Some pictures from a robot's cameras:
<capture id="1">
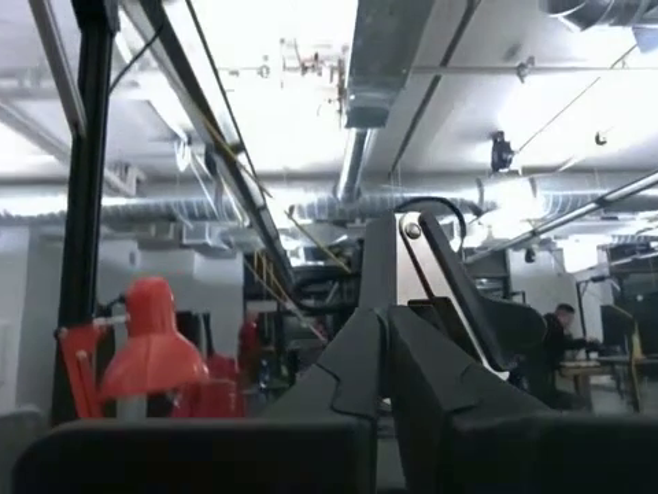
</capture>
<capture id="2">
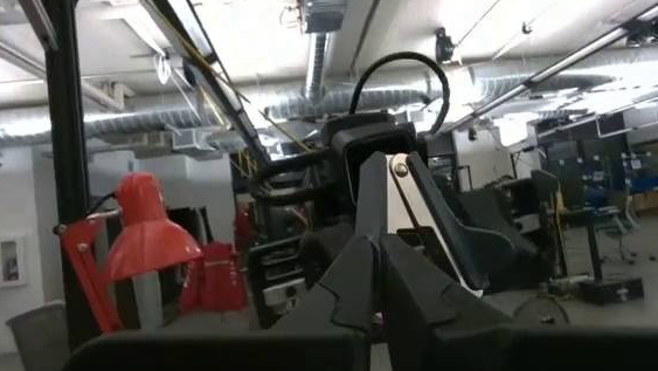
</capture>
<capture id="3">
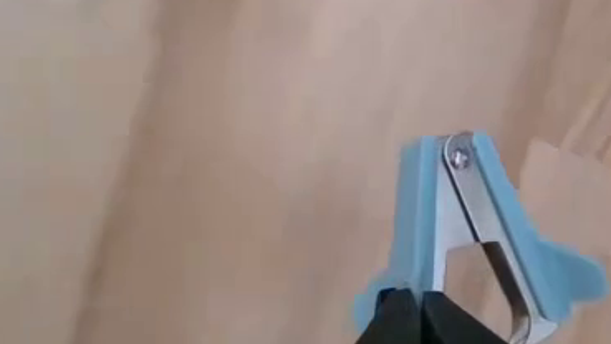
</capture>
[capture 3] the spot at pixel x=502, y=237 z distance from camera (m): 0.12
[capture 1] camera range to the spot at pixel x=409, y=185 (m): 4.80
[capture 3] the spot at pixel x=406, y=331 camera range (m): 0.08
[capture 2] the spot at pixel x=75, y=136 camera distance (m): 0.59
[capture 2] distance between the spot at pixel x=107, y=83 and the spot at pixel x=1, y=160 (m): 1.71
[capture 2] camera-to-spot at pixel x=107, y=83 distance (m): 4.21
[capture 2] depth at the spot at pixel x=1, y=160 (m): 4.55
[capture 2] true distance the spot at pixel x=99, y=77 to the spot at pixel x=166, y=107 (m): 0.72
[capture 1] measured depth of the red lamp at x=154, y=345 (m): 0.51
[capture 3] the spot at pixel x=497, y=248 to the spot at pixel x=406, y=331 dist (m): 0.05
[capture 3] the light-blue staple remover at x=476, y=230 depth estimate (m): 0.12
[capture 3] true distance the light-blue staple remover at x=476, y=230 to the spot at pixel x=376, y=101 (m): 0.08
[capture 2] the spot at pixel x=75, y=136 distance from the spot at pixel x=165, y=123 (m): 4.42
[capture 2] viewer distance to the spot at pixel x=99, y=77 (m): 4.18
